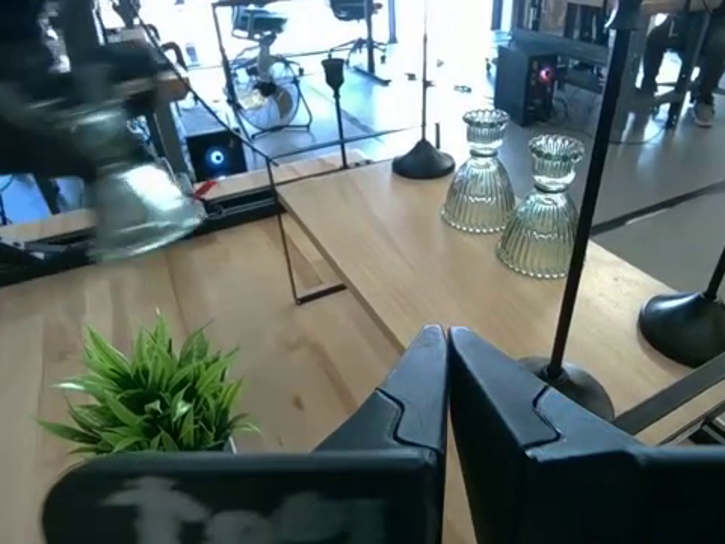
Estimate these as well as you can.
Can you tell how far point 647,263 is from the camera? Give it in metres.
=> 2.006 metres.
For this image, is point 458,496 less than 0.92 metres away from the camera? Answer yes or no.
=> Yes.
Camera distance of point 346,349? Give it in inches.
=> 20.4 inches.
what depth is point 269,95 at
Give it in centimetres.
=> 360.3 centimetres.
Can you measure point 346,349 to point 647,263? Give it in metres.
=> 1.942 metres.
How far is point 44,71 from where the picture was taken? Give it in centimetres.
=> 33.4 centimetres.
